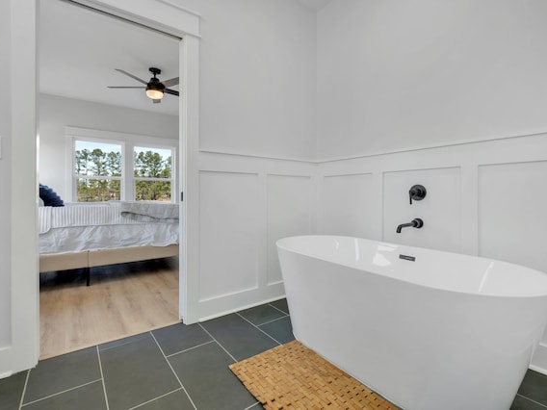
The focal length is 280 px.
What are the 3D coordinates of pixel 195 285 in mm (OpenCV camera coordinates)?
(-565, 588, 2023)

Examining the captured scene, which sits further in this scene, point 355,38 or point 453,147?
point 355,38

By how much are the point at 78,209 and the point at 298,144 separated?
2.31 m

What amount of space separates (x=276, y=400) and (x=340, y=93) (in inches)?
94.8

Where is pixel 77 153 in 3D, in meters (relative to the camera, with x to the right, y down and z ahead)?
(-3.43, -0.90, 4.89)

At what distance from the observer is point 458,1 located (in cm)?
176

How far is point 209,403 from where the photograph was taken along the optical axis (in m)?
1.23

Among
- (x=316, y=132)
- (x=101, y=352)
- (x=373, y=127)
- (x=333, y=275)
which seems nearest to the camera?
(x=333, y=275)

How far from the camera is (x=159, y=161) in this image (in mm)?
5693

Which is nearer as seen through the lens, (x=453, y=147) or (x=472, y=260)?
(x=472, y=260)

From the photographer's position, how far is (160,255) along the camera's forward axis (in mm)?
3301

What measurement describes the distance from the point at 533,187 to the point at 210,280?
2120 millimetres

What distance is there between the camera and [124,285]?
2.88 meters

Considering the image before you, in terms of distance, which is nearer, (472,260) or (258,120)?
(472,260)

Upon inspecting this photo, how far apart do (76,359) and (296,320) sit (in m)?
1.27

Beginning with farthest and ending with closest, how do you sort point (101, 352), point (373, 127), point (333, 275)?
point (373, 127) → point (101, 352) → point (333, 275)

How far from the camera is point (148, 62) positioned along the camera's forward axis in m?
3.57

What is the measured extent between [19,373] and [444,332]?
6.67 ft

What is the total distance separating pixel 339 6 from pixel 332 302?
2639 mm

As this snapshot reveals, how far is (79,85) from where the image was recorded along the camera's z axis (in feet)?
13.9

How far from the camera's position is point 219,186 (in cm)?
215

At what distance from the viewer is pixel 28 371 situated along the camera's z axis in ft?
4.82

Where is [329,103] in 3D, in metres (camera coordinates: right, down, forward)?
(0.55, -0.99, 2.66)
